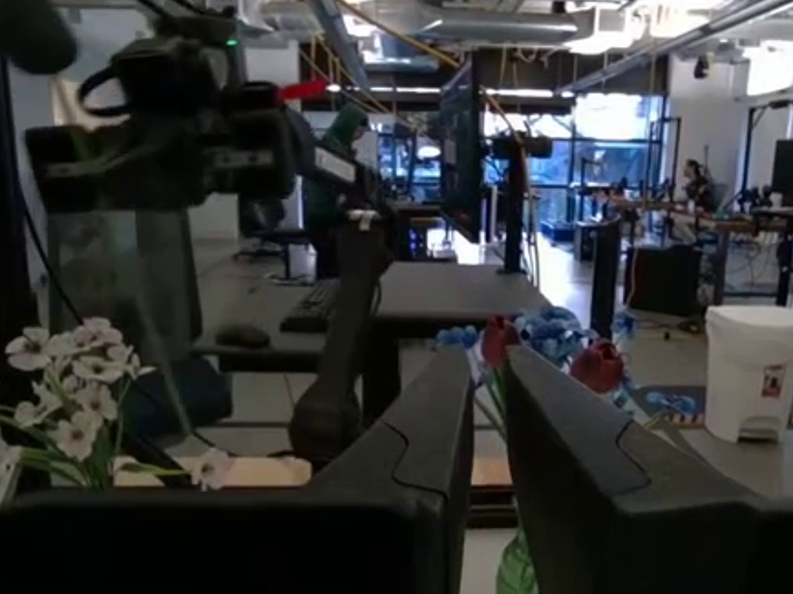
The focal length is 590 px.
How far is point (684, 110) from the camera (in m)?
5.898
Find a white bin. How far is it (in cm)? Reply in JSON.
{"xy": [759, 335], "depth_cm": 278.9}
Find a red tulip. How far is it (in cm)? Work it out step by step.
Location: (596, 368)
Endpoints: (584, 351), (618, 385)
Size in pixels = √((618 − 584)² + (385 − 351)²) = 48 px
Physical size ≈ 3.5 cm
Distance from the camera = focal length × physical size / size in pixels = 590 × 3.5 / 48 = 43.0 cm
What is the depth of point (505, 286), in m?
1.546
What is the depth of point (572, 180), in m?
5.930
